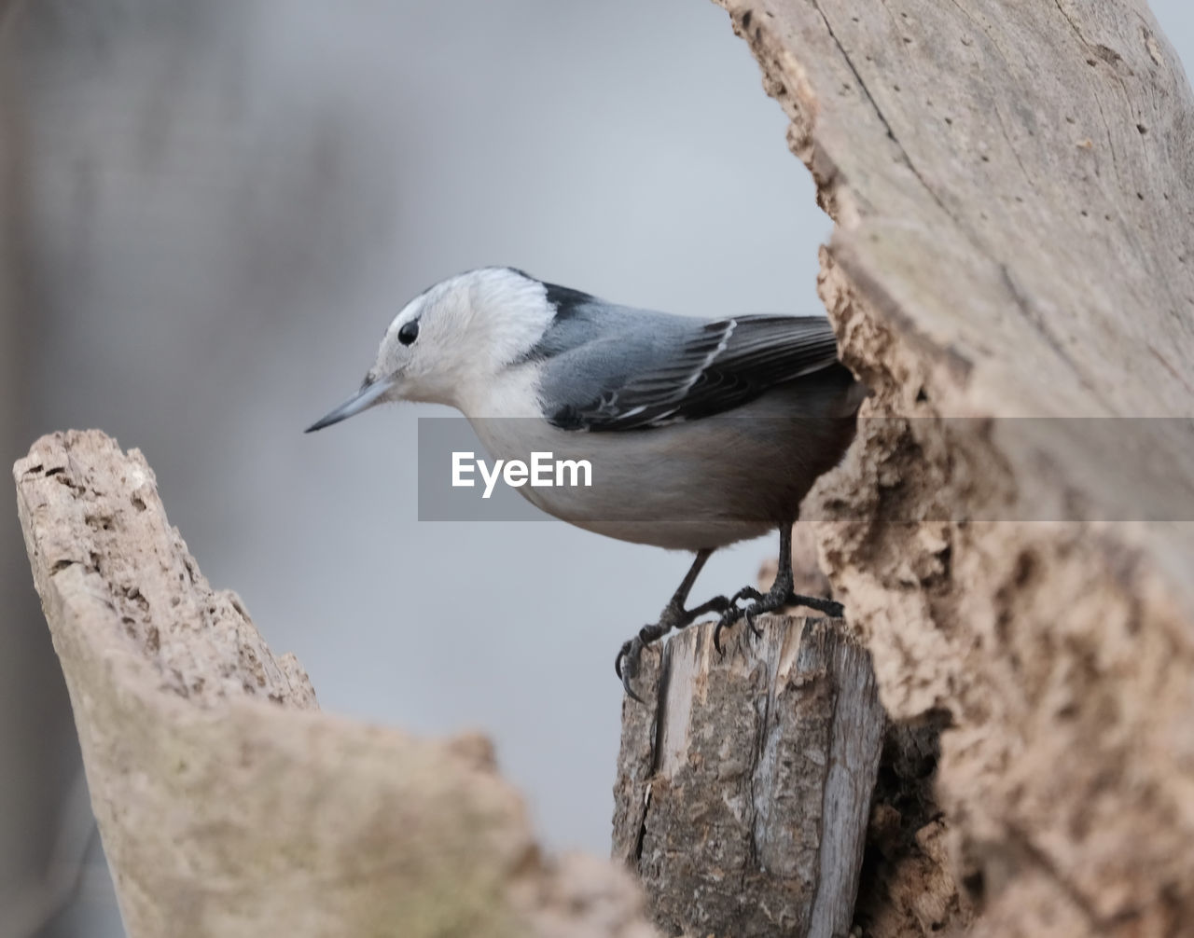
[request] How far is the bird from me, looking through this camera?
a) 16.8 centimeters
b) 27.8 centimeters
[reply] b
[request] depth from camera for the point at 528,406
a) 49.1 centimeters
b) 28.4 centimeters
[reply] b
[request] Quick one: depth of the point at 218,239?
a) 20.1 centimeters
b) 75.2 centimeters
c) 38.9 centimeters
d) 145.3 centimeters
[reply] c
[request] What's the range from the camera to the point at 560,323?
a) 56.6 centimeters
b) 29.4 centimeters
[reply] b
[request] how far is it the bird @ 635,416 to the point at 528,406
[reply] 1.7 centimeters
